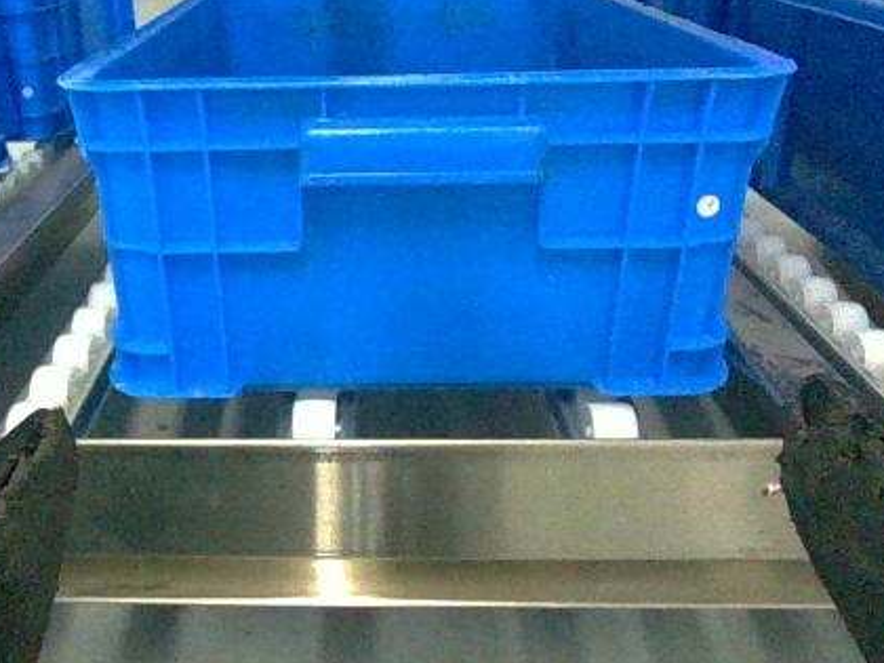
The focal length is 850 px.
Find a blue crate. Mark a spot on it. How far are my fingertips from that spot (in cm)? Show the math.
Where the fingertips would meet: pixel (401, 468), depth ≈ 10.1 cm
Blue crate: pixel (390, 182), depth ≈ 35.6 cm
Forward = object depth - fingertip depth = 35.6 - 10.1 = 25.5 cm
Right of the fingertips ≈ 1.8 cm
Down from the fingertips ≈ -6.3 cm
Straight-line distance = sqrt(forward^2 + right^2 + down^2) = sqrt(25.5^2 + 1.8^2 + (-6.3)^2) = 26.3 cm
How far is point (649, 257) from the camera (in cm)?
38.8
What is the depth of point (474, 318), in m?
0.406
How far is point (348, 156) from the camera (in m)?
0.354
